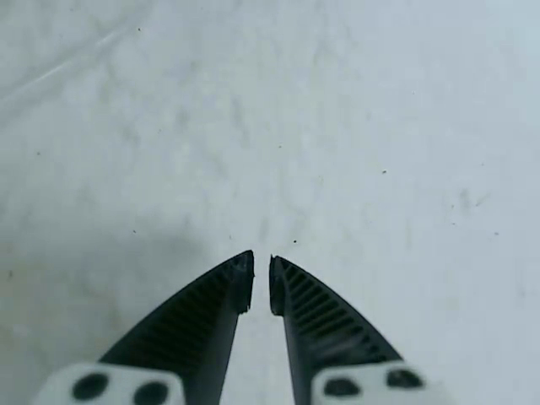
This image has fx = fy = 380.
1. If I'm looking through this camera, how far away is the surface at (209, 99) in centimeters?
approximately 19 cm
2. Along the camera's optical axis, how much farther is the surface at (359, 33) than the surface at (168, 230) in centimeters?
approximately 5 cm
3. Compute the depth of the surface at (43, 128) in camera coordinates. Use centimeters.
approximately 16 cm
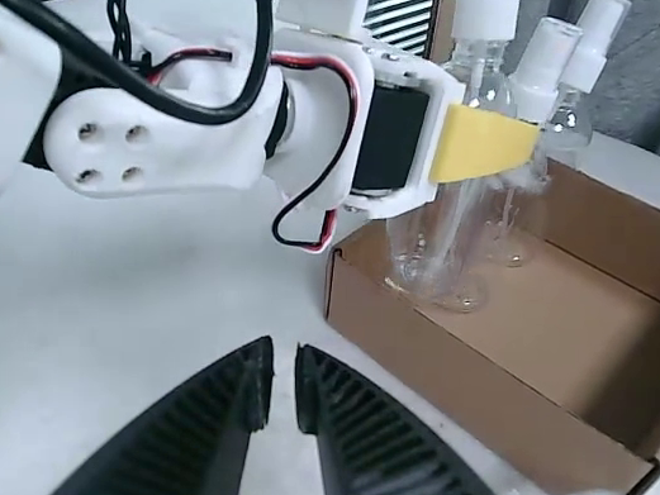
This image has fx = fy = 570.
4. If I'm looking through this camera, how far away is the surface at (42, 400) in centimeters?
approximately 25 cm
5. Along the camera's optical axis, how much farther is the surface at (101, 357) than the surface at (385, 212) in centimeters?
approximately 9 cm
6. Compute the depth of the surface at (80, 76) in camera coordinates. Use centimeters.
approximately 12 cm
